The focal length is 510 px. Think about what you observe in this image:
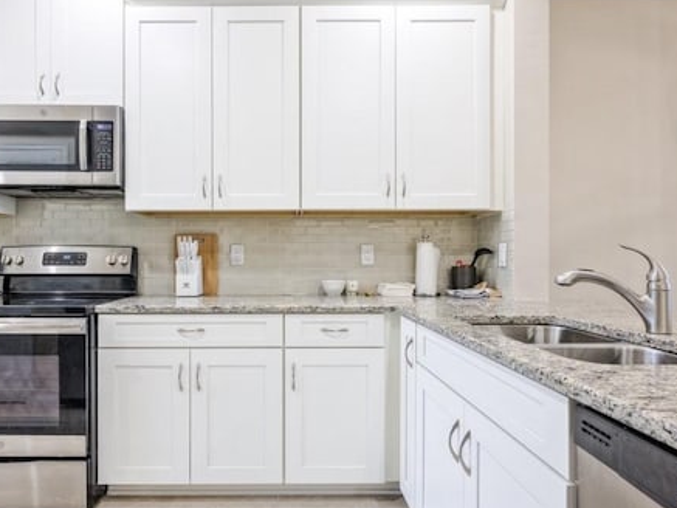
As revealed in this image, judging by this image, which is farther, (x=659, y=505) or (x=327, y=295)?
(x=327, y=295)

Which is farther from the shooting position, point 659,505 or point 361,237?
point 361,237

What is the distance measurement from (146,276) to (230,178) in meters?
0.81

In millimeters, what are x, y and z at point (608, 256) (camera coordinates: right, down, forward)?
(1521, 21, 3124)

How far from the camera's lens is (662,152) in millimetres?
3191

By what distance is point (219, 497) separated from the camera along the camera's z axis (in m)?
2.30

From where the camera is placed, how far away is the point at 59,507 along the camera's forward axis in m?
2.04

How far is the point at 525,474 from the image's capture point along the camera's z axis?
1.08 m

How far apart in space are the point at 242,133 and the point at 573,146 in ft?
6.25

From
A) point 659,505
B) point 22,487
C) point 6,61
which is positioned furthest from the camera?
point 6,61

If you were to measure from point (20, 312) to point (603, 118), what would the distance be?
3.24 meters

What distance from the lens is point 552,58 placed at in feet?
10.3

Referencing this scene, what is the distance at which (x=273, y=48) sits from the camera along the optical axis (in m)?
2.63

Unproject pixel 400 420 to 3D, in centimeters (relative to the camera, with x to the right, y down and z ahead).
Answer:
(27, 75, 232)

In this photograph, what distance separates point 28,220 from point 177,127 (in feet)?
3.57

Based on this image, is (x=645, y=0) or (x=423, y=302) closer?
(x=423, y=302)

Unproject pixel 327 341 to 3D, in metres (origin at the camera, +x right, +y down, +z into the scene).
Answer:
(-0.06, 0.41, 2.35)

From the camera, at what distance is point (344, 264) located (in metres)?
3.00

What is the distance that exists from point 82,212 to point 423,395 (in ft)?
7.05

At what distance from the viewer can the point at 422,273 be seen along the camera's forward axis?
290 centimetres

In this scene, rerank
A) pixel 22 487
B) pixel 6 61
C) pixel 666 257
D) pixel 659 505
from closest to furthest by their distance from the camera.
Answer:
pixel 659 505 < pixel 22 487 < pixel 6 61 < pixel 666 257

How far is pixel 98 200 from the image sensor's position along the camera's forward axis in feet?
9.31

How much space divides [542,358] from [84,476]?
195cm
